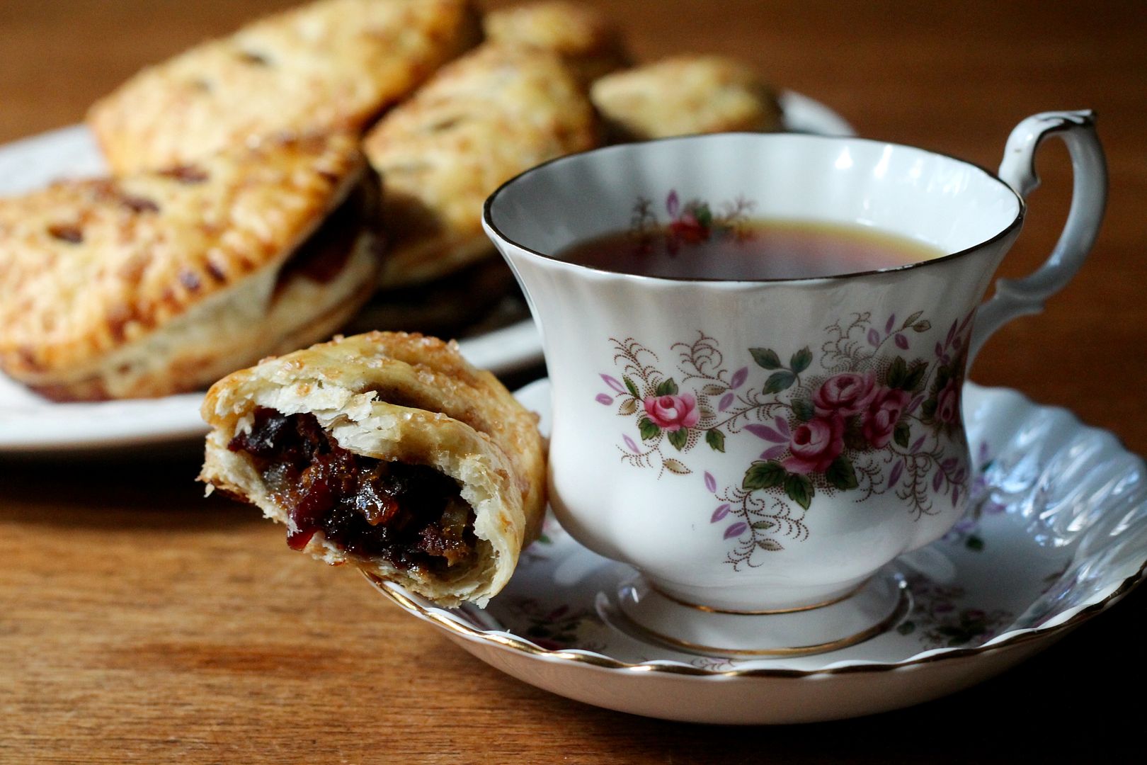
Q: depth of the white teacup at x=773, y=368
Reply in plain English.
A: About 11.2 inches from the camera.
Q: What is the real-world size of the scalloped cup rim at x=734, y=282 at its longest? Reply in plain English.
A: About 3.4 inches, I think.
Q: How wide is the white teacup at x=773, y=368, so I know how far to open the claw? Reply in plain English.
A: I'd estimate 3.3 inches.
Q: Say the depth of the half-eaten pastry at x=386, y=460. Reply in plain English.
A: Around 11.4 inches.
Q: Which of the two, the scalloped cup rim at x=734, y=282 or the dark tea at x=750, y=249, is further from the camera? Reply in plain English.
A: That would be the dark tea.
